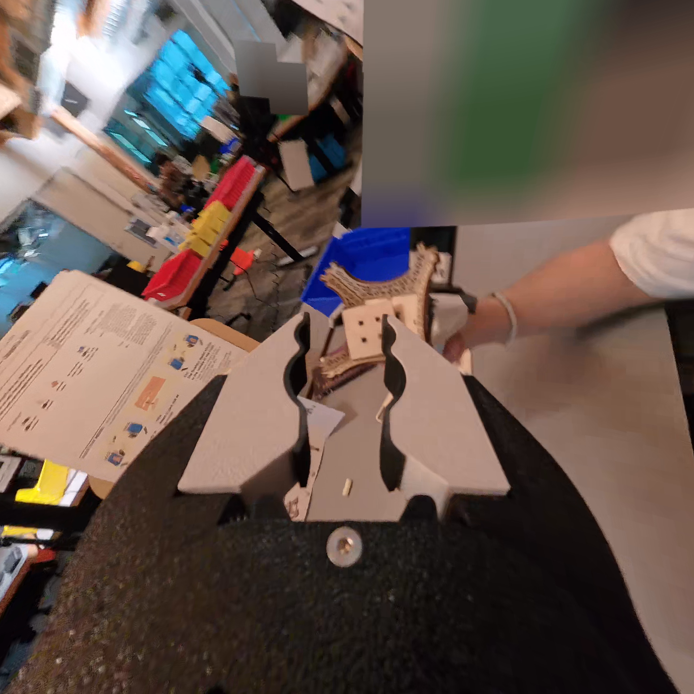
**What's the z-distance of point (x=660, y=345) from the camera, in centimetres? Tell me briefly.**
Maybe 35.4 cm.

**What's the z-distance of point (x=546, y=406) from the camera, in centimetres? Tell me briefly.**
Maybe 39.4 cm.

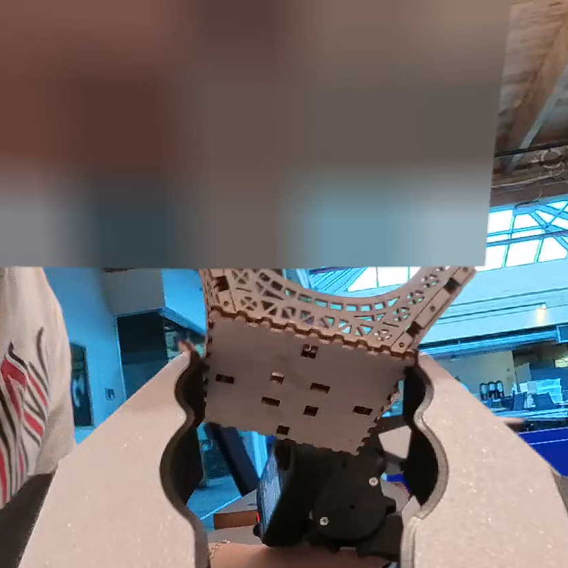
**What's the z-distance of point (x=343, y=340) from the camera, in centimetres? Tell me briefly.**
Maybe 11.9 cm.

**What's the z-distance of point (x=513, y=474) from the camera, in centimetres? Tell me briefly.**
Maybe 8.4 cm.

